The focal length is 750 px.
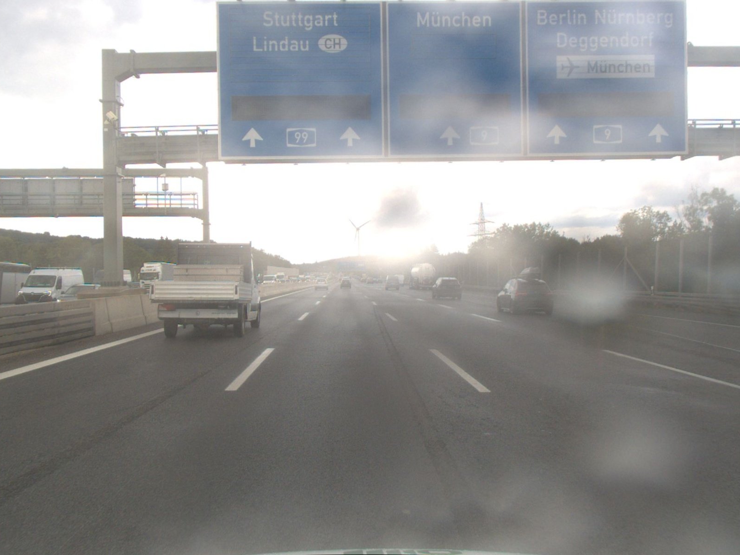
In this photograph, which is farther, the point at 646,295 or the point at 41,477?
the point at 646,295

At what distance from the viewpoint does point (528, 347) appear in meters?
17.0

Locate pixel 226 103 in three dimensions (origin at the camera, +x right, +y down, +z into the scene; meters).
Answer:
(-5.15, -5.97, 26.74)

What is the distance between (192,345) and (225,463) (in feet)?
33.9

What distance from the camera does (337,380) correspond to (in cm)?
1124

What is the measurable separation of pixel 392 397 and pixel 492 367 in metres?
3.85

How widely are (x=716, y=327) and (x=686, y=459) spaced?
20.2m

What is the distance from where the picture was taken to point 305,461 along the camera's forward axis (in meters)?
6.41

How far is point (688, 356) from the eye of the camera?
15042mm

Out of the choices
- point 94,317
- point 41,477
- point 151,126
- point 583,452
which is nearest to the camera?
point 41,477

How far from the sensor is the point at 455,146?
27.1 m

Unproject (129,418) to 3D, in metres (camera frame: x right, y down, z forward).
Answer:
(-2.66, 1.49, 8.26)

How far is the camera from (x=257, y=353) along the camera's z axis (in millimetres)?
15211

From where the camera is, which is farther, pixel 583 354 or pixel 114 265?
pixel 114 265

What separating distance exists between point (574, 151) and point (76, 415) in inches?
886

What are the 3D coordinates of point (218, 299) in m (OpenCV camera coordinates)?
(-3.24, 0.45, 15.93)

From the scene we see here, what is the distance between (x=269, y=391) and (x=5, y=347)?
21.2ft

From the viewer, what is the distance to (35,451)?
656 centimetres

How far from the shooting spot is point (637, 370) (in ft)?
41.7

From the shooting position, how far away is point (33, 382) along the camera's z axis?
11014mm

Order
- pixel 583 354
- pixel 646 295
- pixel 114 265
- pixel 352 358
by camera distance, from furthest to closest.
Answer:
1. pixel 646 295
2. pixel 114 265
3. pixel 583 354
4. pixel 352 358

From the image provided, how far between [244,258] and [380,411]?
1076 cm

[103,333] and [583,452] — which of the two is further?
[103,333]
